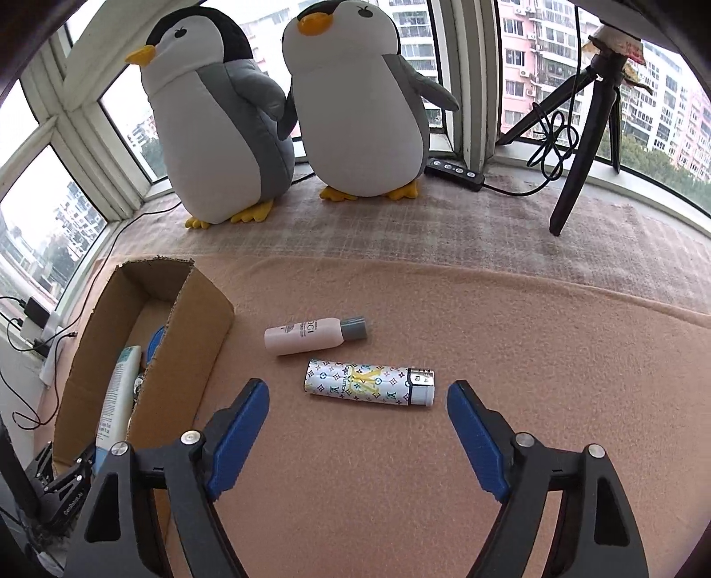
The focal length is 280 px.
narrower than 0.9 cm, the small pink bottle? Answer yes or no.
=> No.
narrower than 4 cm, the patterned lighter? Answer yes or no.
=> Yes.
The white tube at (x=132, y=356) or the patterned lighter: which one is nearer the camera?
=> The patterned lighter.
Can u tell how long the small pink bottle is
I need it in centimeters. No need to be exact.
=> 7 cm.
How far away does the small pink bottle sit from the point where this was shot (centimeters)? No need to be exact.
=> 18 cm.
